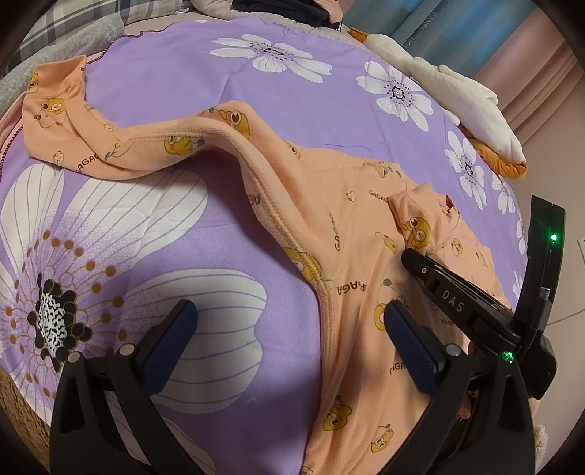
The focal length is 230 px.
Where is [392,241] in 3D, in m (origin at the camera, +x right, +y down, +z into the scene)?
(0.085, 0.002, 0.181)

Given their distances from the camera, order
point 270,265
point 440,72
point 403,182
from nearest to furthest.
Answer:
point 270,265
point 403,182
point 440,72

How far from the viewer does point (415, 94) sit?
1.463 feet

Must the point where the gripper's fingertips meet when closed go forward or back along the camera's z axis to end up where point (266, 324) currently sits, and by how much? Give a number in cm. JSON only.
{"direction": "back", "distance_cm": 2.1}

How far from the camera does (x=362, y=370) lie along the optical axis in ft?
0.371

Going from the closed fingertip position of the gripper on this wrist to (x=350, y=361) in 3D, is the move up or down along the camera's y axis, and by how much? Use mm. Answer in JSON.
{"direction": "down", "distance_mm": 36}

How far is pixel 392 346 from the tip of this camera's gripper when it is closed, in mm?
79

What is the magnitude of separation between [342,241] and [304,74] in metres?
0.325

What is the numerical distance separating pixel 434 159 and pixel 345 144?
28.2cm

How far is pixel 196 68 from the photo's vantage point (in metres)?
0.193

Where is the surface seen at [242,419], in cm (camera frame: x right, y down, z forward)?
(-2.5, 8.8, 8.1)

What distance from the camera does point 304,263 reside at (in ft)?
0.382

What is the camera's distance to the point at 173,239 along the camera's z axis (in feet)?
0.354

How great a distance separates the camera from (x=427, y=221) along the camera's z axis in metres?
0.189

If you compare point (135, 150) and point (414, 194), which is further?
point (414, 194)

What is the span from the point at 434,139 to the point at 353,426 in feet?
1.912

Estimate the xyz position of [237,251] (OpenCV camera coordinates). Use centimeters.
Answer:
(-3.1, 0.7, 12.1)

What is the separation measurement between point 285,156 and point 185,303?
10.5cm

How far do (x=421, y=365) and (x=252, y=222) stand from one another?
11.6 cm

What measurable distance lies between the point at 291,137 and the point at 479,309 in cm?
19.9

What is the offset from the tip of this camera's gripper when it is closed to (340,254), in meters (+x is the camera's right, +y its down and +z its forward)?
(0.029, -0.025, 0.007)

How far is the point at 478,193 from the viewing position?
46.0cm

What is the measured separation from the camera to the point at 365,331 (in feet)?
0.417

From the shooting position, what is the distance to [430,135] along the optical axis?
1.409ft

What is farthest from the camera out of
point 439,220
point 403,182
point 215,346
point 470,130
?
point 470,130

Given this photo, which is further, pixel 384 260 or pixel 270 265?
pixel 384 260

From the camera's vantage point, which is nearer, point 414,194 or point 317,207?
point 317,207
